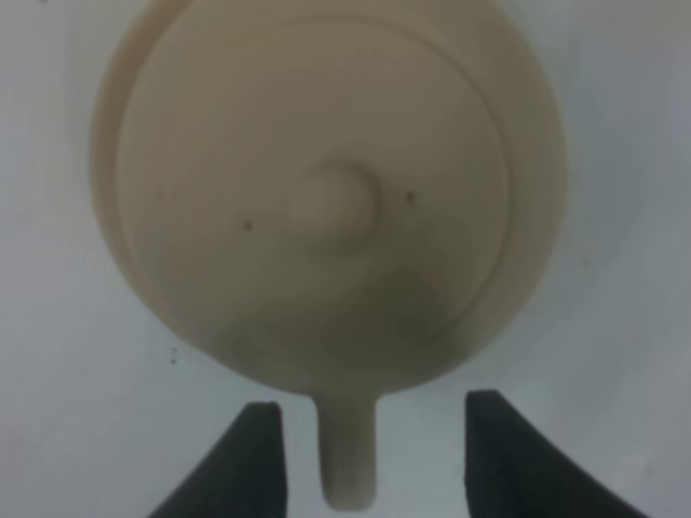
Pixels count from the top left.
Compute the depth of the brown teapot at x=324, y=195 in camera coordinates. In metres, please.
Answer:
About 0.161 m.
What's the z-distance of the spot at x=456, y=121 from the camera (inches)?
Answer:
About 6.4 in.
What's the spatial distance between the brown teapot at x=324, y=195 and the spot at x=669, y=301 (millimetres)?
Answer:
About 100 mm.
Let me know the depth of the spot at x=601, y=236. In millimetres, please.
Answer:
About 176 mm.
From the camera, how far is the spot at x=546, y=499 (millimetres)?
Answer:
About 82 mm.
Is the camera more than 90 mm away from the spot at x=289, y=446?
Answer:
Yep.
